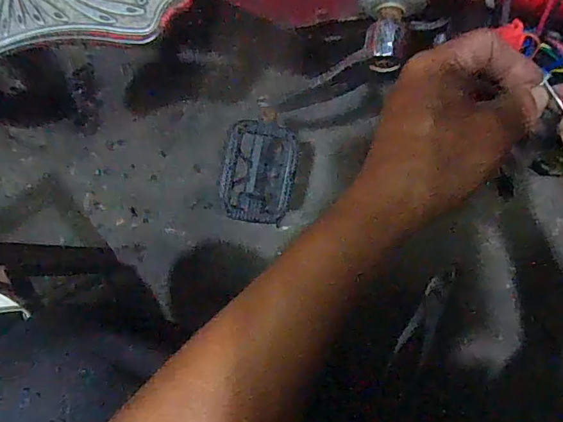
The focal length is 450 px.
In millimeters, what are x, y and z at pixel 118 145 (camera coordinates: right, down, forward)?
(-245, -98, 672)

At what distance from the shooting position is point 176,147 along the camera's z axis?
656mm

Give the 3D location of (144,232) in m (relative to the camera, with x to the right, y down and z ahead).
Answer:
(-0.199, 0.031, 0.649)

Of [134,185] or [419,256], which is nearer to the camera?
[419,256]

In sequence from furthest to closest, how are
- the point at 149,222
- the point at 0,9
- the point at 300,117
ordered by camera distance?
the point at 149,222 > the point at 300,117 > the point at 0,9

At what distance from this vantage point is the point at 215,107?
2.144 feet

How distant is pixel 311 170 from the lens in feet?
1.414

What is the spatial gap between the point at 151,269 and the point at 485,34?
53.2 centimetres

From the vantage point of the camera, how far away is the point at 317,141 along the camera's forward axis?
1.395 ft

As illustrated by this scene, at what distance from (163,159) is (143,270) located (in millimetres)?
165

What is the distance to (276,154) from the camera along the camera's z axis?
422mm

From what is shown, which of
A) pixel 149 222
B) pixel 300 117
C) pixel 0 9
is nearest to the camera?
pixel 0 9

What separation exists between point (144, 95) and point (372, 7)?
0.447m

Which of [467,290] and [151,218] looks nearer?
[467,290]

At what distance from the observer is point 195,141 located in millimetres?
659

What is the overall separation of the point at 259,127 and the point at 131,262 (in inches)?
13.47

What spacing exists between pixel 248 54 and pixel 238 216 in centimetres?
31.4

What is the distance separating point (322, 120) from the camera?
420mm

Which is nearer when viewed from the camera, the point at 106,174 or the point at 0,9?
the point at 0,9

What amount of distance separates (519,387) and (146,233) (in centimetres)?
52.2

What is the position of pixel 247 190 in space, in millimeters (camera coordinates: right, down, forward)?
(-32, -20, 419)

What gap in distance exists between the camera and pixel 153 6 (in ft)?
1.055

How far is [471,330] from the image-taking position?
1.801 feet
